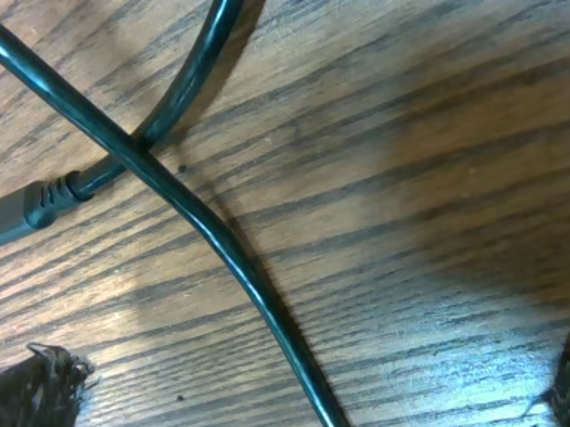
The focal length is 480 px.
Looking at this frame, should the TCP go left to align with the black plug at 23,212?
yes
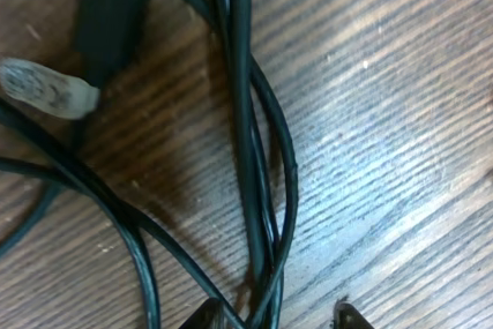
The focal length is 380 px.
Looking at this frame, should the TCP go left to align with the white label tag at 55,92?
yes
